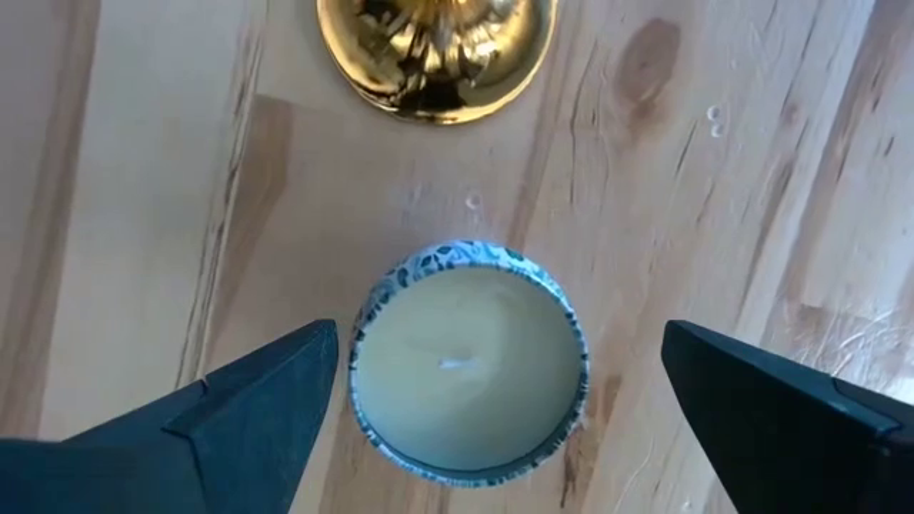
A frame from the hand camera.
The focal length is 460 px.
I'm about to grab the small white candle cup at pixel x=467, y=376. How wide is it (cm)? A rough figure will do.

I'd put it at 6 centimetres.

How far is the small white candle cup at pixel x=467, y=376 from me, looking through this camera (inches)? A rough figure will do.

The camera is 5 inches from the small white candle cup at pixel x=467, y=376.

